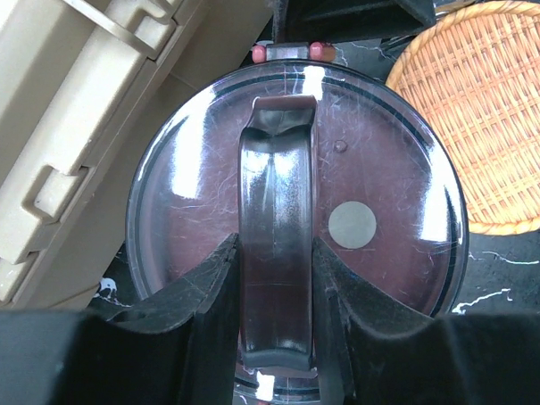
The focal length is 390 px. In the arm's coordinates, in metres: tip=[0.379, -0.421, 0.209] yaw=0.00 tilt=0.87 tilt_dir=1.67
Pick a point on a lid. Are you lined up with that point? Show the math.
Lid: at (386, 217)
Going straight down, the gripper lands at: (275, 240)
Offset right in the picture ≈ 0.045 m
Offset up in the picture ≈ 0.009 m
Picture right, in the arm's axes = (cos(yaw), sin(yaw)) = (cos(0.00), sin(0.00)) = (1.000, 0.000)
Picture up, in the arm's axes = (-sin(yaw), cos(yaw)) = (0.000, 1.000)
Move = offset right × picture right + offset up × picture up = 0.045 × (1.000, 0.000) + 0.009 × (0.000, 1.000) = (0.045, 0.009) m
New position = tip + move = (0.379, -0.421) + (0.045, 0.009) = (0.424, -0.412) m
Length of the move = √(0.045² + 0.009²) = 0.046 m
Lined up (within 0.02 m)? 0.046 ≥ 0.02, so no
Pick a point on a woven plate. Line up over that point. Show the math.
Woven plate: at (507, 77)
Going straight down, the gripper lands at: (275, 240)
Offset right in the picture ≈ 0.161 m
Offset up in the picture ≈ 0.109 m
Picture right, in the arm's axes = (cos(yaw), sin(yaw)) = (cos(0.00), sin(0.00)) = (1.000, 0.000)
Picture up, in the arm's axes = (-sin(yaw), cos(yaw)) = (0.000, 1.000)
Move = offset right × picture right + offset up × picture up = 0.161 × (1.000, 0.000) + 0.109 × (0.000, 1.000) = (0.161, 0.109) m
New position = tip + move = (0.379, -0.421) + (0.161, 0.109) = (0.540, -0.312) m
Length of the move = √(0.161² + 0.109²) = 0.194 m
Lined up before moving (within 0.02 m)? 0.194 ≥ 0.02, so no
